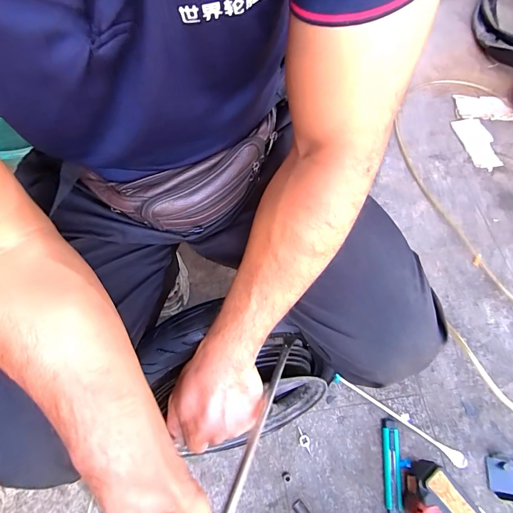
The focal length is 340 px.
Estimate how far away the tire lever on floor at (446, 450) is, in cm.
65.6
